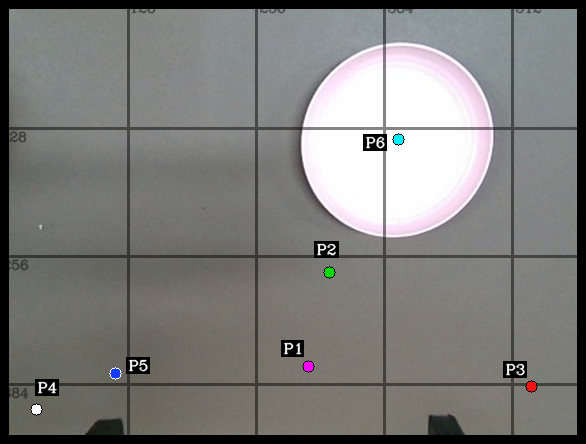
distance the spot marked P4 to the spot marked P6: 0.544 m
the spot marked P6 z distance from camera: 0.542 m
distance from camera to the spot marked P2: 0.587 m
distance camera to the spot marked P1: 0.617 m
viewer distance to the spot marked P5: 0.623 m
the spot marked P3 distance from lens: 0.618 m
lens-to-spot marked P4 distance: 0.636 m
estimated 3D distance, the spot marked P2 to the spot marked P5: 0.288 m
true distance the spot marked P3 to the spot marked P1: 0.278 m
